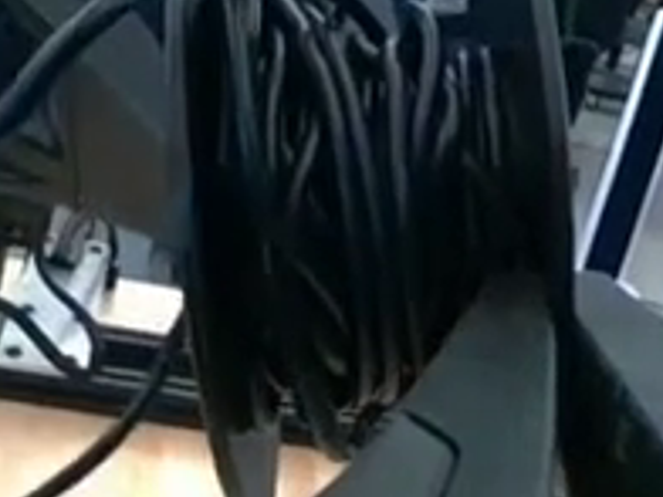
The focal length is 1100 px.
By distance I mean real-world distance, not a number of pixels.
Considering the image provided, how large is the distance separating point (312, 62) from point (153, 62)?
0.112 ft

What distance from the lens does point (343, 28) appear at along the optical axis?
129 mm

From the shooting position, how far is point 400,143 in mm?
123

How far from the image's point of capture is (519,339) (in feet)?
0.28

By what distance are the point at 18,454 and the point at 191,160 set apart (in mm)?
501

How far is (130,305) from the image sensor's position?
750 millimetres

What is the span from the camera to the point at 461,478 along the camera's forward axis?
0.07m

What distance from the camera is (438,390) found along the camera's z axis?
78mm

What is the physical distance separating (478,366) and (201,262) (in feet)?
0.18

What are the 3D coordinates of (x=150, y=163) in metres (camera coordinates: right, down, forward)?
(-0.024, -0.012, 0.148)

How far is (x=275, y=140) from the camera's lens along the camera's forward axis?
0.411ft

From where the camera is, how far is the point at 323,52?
0.13 m

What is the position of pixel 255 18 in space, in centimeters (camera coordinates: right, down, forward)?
(-0.9, -2.7, 12.8)
